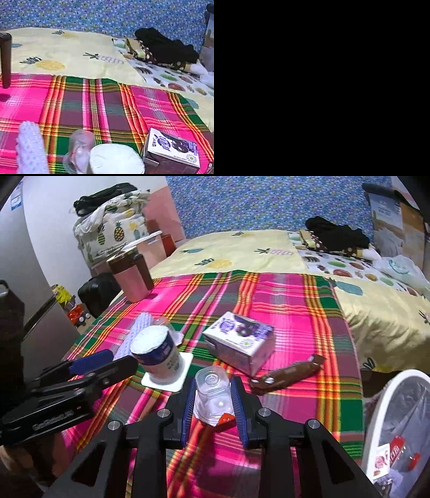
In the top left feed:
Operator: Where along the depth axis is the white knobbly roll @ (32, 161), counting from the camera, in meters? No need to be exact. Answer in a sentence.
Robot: Looking through the camera, the white knobbly roll @ (32, 161) is about 0.15 meters away.
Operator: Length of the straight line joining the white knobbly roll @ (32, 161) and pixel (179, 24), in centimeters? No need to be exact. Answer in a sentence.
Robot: The direct distance between the white knobbly roll @ (32, 161) and pixel (179, 24) works out to 146 centimeters.
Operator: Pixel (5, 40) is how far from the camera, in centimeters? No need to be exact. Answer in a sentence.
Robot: Relative to the camera, pixel (5, 40) sits at a depth of 24 centimeters.
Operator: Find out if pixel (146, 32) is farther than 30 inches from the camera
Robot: Yes
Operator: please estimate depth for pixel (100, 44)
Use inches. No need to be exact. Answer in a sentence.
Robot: Seen from the camera, pixel (100, 44) lies at a depth of 45 inches.
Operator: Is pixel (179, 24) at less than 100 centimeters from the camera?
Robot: No
